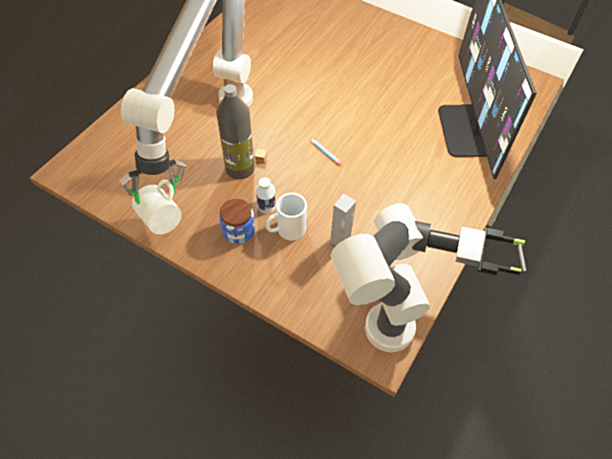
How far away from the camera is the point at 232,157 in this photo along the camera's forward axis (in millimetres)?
1589

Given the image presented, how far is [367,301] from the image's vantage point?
109.4 centimetres

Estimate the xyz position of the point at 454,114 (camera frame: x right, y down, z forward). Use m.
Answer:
(0.480, -0.371, 1.820)

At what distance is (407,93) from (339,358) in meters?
0.956

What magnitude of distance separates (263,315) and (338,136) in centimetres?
64.4

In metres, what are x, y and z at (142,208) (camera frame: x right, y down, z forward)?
(-0.418, -0.052, 1.457)

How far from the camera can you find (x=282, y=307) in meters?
1.444

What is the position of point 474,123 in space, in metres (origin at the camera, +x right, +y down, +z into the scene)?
(0.525, -0.328, 1.753)

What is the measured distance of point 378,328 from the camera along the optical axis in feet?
4.517

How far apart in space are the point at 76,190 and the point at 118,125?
0.871 ft

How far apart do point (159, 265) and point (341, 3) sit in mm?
1345

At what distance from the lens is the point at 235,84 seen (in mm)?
1754

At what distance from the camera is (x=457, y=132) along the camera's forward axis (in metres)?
1.776

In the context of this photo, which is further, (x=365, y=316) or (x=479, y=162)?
(x=479, y=162)

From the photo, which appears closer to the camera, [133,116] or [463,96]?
[133,116]

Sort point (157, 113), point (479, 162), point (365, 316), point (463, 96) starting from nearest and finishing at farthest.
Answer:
point (157, 113), point (365, 316), point (479, 162), point (463, 96)

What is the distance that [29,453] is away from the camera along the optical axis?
6.876ft

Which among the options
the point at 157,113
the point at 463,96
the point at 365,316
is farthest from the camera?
the point at 463,96

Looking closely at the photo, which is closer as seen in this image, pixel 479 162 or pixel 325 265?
pixel 325 265

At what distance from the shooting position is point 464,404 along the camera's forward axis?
221.4 centimetres

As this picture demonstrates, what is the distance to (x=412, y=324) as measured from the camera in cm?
138.5

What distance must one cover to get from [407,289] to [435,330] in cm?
127.2

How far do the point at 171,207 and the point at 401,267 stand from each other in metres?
0.606
